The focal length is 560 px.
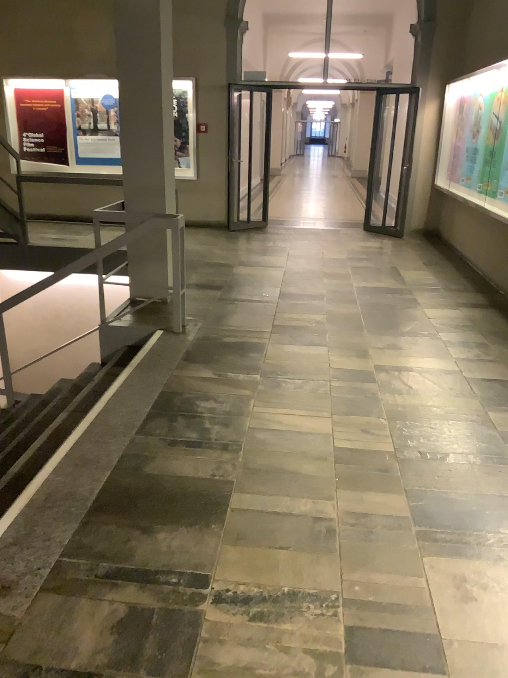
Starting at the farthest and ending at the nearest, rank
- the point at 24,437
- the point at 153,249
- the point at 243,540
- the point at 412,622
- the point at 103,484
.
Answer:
the point at 153,249
the point at 24,437
the point at 103,484
the point at 243,540
the point at 412,622

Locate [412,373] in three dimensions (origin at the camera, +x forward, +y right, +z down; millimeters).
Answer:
(3789, 1077, 282)

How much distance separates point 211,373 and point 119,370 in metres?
0.67

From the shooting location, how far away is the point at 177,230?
175 inches

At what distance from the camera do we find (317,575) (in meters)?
2.03

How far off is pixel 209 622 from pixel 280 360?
7.50 feet

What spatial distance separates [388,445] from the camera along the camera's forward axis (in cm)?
290

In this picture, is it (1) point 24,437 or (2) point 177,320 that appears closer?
(1) point 24,437

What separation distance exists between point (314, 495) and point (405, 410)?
40.6 inches

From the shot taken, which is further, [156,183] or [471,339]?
[156,183]

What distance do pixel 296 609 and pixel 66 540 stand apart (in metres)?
0.91

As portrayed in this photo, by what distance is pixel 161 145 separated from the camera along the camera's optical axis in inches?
189

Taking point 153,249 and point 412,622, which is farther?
point 153,249

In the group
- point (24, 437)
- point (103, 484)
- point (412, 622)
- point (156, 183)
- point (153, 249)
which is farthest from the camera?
point (156, 183)

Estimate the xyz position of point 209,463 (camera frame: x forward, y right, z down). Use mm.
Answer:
(2707, -211, 635)

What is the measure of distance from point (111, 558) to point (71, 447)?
865 mm

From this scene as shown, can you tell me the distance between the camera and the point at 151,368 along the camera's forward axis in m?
3.77

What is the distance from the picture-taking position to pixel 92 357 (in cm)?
461

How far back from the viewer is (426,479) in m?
2.61

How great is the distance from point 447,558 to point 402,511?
303mm

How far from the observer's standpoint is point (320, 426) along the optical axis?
3.08m

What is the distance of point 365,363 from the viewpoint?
394 cm

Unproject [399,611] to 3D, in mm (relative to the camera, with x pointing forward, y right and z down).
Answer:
(1880, 490, 936)
